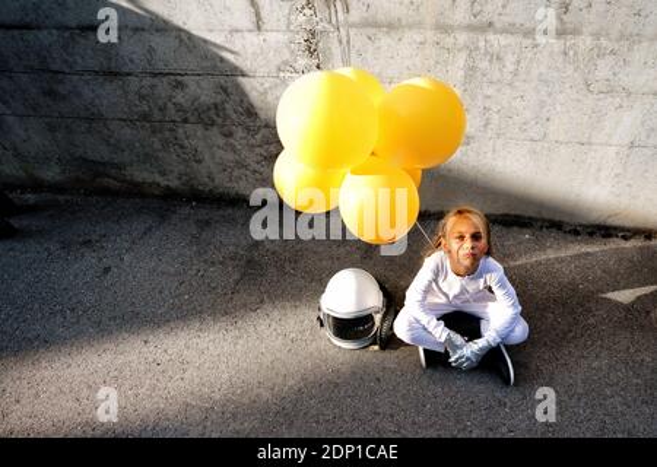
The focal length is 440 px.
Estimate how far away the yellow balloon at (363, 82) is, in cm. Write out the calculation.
Endpoints: (340, 67), (380, 99)
Real size ≈ 26.9 cm
Size in pixels = √((380 - 340)² + (99 - 67)²) = 51 px
Distance = focal length · real size / size in pixels = 440 · 26.9 / 51 = 232.1 cm
